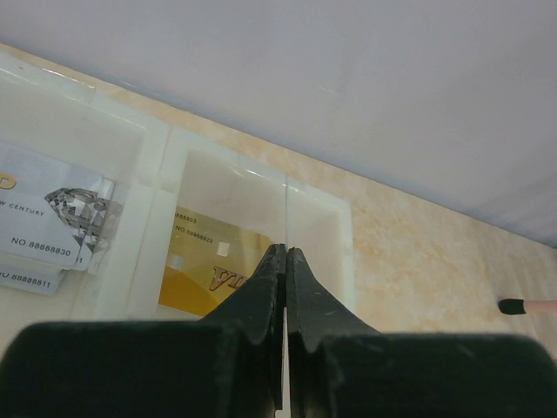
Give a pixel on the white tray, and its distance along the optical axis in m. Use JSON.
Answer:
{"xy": [345, 225], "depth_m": 0.231}

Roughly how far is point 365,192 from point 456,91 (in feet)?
0.423

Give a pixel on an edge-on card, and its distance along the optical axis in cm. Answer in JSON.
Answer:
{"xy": [285, 209], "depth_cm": 24.0}

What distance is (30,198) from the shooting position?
0.183m

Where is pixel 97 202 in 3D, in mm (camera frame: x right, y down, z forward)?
(-97, -4, 203)

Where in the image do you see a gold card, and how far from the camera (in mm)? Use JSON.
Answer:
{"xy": [205, 270], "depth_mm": 227}

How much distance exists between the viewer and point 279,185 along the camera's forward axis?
22.2cm

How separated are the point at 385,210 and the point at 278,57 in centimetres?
20.7

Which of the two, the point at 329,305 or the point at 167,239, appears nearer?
the point at 329,305

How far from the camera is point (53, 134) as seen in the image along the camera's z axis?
180 millimetres

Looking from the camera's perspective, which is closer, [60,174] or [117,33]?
[60,174]

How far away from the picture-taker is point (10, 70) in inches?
5.90

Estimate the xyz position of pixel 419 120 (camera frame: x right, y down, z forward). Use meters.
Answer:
(0.128, -0.080, 0.337)

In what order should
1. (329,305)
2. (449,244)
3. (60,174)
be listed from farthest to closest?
(449,244) → (60,174) → (329,305)

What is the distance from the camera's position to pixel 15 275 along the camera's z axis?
0.185 meters

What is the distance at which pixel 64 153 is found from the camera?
0.192 m

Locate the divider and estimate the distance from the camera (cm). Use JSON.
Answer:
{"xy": [156, 174], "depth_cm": 17.2}

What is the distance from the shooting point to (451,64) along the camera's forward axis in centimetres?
27.9

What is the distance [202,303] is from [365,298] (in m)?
0.167

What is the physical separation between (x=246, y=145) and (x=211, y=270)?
0.416 feet

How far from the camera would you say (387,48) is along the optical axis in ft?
0.861
